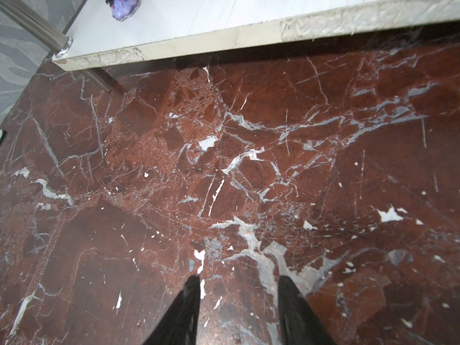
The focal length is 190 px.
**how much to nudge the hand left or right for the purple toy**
Left by 12.3 centimetres.

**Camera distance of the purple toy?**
20.6 centimetres.

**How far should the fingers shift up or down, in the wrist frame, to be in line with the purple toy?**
Up by 14.0 centimetres.

